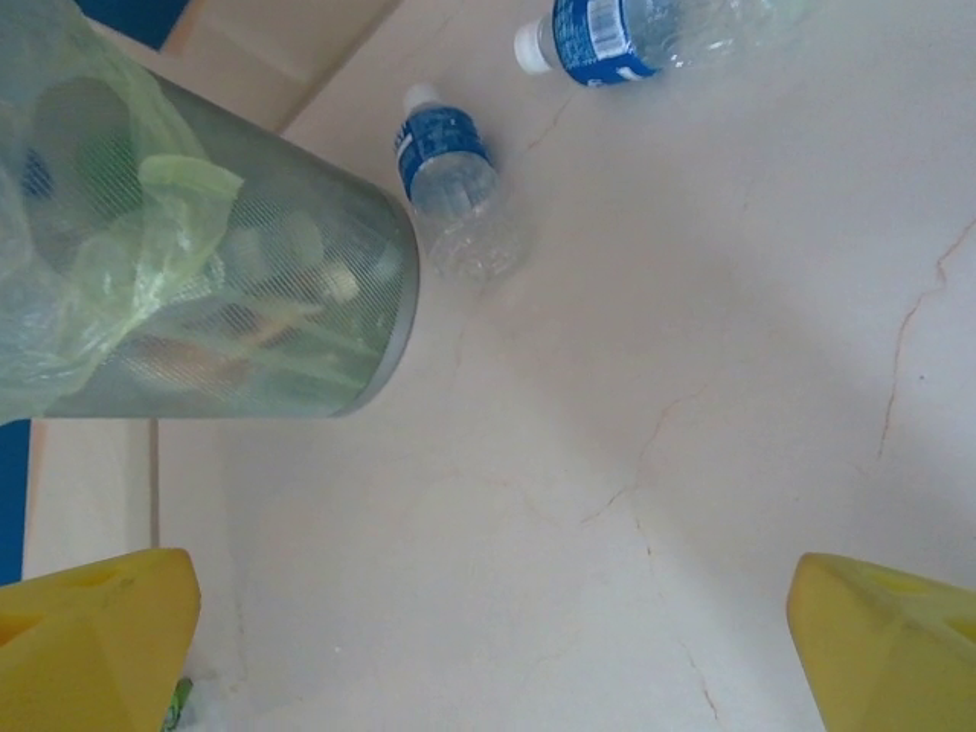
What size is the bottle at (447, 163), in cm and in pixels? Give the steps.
True span: about 15.6 cm
Edges: (424, 84), (483, 281)
Span in pixels = sqrt((483 - 424)^2 + (281 - 84)^2) = 206 px
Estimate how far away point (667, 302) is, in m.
0.337
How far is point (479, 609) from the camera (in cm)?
39.9
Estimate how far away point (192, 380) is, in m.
0.386
